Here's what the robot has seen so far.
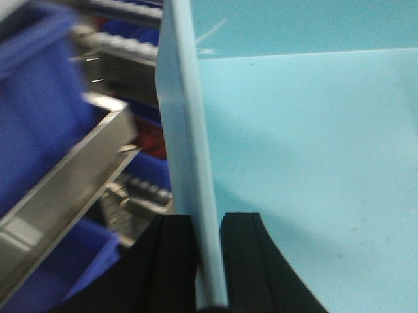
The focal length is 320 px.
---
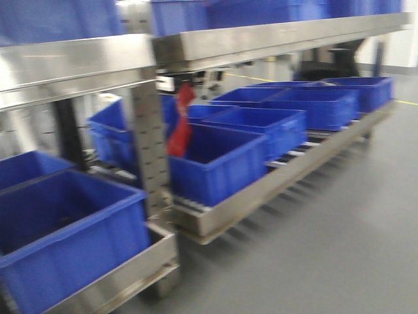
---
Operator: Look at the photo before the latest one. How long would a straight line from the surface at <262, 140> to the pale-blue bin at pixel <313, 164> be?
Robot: 3.6cm
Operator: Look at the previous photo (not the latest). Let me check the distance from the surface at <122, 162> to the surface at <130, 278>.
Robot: 43.9cm
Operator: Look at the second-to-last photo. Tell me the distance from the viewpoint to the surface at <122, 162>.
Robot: 50.0cm
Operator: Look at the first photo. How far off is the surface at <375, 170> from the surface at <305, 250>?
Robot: 7.1cm
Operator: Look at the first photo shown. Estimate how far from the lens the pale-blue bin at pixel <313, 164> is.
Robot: 20.6cm
